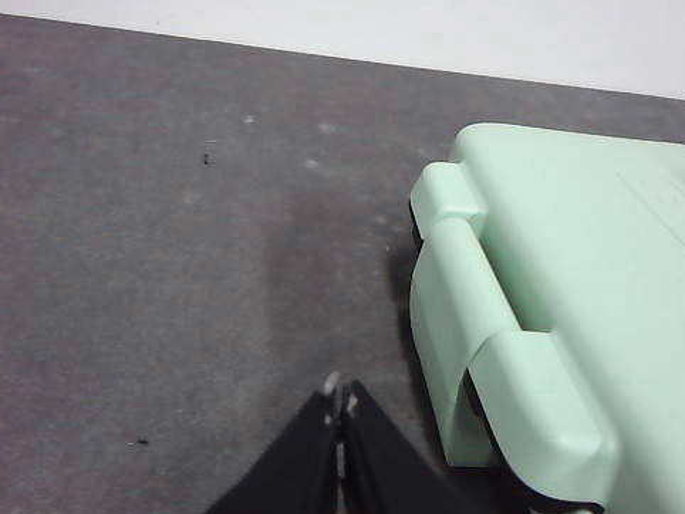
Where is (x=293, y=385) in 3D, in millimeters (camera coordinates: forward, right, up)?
(285, -22, -57)

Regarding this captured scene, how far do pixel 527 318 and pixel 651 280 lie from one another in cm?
4.9

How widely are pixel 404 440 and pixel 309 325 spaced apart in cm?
22.5

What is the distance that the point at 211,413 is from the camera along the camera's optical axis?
265 millimetres

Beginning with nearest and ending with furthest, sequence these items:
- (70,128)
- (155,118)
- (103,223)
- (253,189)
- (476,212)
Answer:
(476,212) < (103,223) < (253,189) < (70,128) < (155,118)

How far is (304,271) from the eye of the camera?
0.357 m

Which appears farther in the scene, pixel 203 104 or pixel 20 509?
pixel 203 104

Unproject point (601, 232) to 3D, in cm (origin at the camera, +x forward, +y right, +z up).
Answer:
(26.3, 10.5, 1.0)

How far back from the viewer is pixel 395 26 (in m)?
0.681

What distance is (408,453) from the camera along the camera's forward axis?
0.302 ft

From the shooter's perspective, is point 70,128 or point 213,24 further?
point 213,24

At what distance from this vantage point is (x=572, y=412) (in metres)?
0.188

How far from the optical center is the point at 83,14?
636mm

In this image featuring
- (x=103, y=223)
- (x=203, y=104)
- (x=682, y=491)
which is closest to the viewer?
(x=682, y=491)

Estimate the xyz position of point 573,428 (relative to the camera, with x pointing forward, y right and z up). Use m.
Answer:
(0.183, 0.065, -0.048)

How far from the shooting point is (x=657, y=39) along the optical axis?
2.369ft

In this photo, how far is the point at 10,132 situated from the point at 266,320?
247 mm

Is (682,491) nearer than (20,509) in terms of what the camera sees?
Yes

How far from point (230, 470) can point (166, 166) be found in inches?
9.60

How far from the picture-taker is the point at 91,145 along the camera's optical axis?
0.437 m

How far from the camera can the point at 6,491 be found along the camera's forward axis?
0.224 m

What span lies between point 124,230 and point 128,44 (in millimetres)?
335

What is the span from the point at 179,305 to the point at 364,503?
239mm
